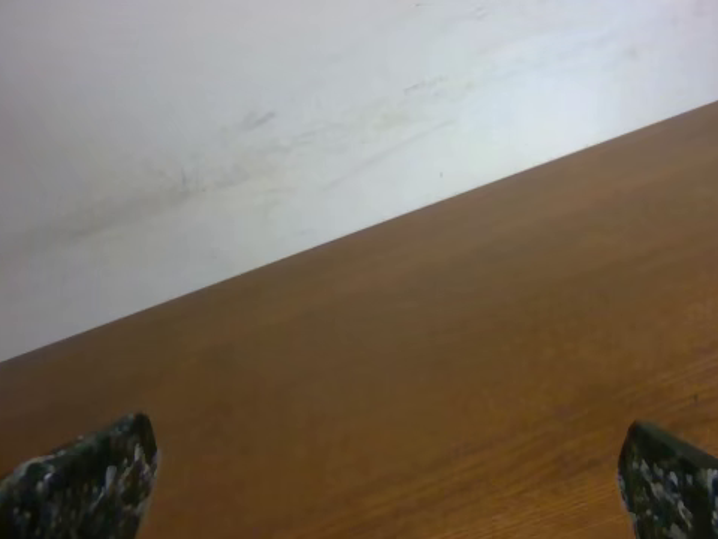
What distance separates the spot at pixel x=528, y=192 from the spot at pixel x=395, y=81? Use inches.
~8.0 inches
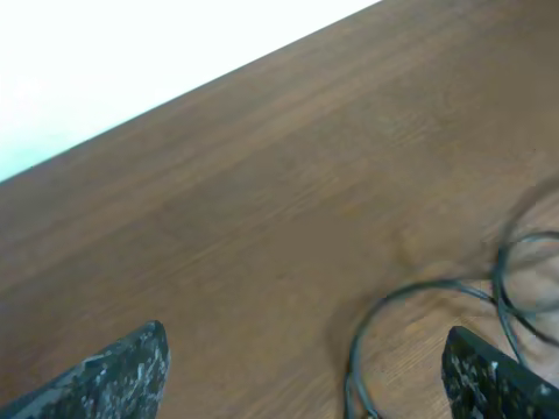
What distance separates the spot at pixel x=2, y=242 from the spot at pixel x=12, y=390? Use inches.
~6.7 inches
